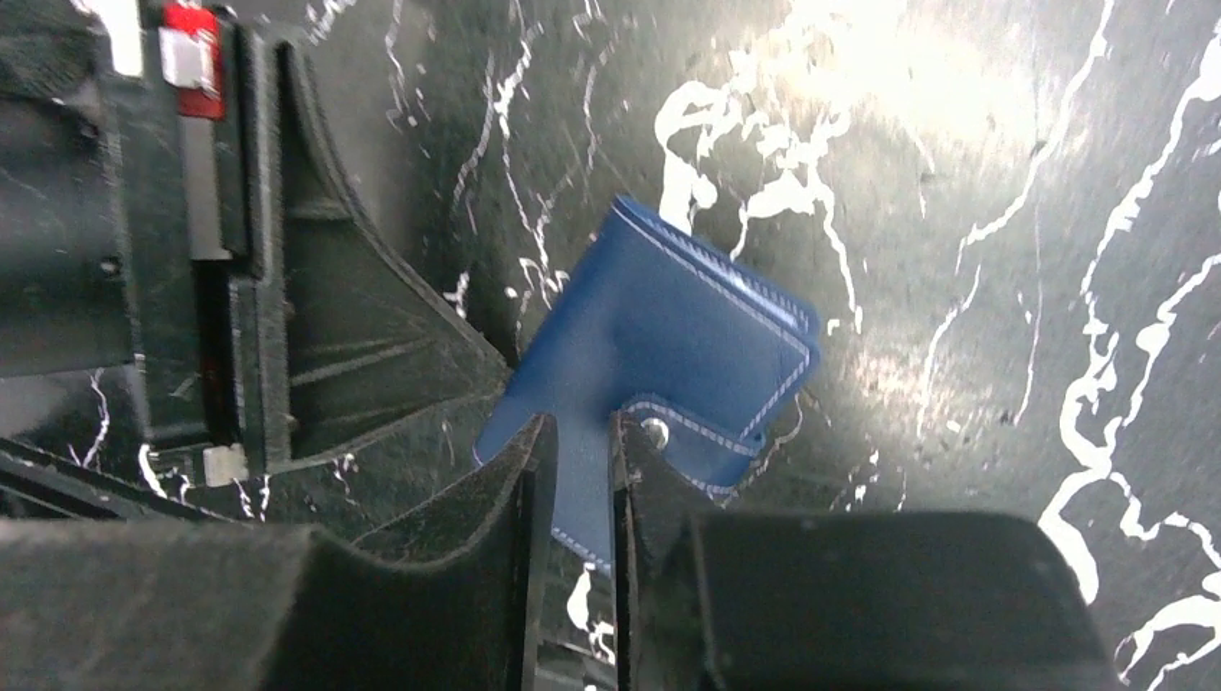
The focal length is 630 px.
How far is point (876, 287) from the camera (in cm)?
19.0
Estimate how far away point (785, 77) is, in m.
0.180
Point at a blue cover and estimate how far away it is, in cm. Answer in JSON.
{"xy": [671, 341], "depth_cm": 19.1}
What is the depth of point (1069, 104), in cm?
16.6
